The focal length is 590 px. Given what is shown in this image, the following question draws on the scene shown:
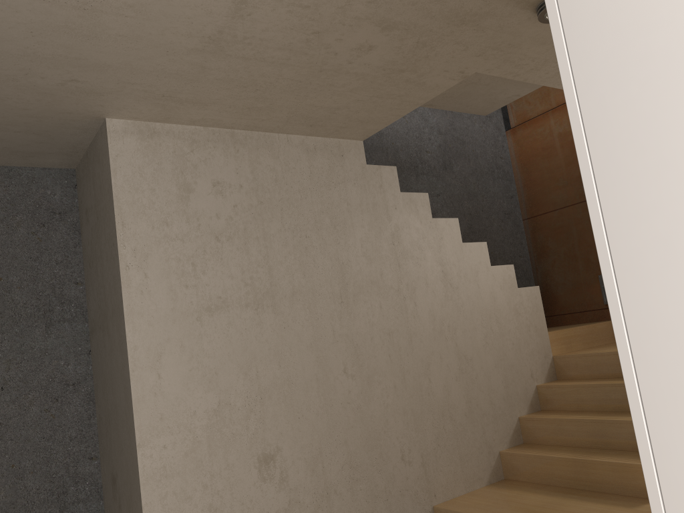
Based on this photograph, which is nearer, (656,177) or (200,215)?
(656,177)

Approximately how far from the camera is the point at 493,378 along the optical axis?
4100 mm

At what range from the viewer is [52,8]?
202 centimetres

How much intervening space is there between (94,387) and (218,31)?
2170mm

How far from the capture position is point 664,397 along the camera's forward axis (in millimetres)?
838

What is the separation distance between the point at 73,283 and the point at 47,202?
0.50 metres

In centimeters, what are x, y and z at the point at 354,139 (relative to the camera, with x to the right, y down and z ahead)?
(8, -75, 380)

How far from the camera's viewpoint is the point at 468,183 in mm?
5552

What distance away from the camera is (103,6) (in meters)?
2.05

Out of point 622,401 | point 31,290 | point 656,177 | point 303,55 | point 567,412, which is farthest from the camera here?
point 567,412

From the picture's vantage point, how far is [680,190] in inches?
31.8

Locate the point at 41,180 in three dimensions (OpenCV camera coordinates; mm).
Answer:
(-1763, -445, 3477)

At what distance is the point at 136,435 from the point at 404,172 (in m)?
3.21

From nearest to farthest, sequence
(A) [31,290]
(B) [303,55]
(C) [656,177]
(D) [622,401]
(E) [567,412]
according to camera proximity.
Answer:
(C) [656,177], (B) [303,55], (A) [31,290], (D) [622,401], (E) [567,412]

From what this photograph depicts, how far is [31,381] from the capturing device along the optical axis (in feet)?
10.7

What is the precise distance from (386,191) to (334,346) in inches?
43.5

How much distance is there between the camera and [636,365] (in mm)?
869

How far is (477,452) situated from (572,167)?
2.87m

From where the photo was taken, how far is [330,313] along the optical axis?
3.46 metres

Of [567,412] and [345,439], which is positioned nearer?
[345,439]

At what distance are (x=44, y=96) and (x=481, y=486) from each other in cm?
336

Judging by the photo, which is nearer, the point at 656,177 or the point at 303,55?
the point at 656,177

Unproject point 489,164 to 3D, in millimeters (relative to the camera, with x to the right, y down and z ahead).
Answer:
(1443, -896, 5778)
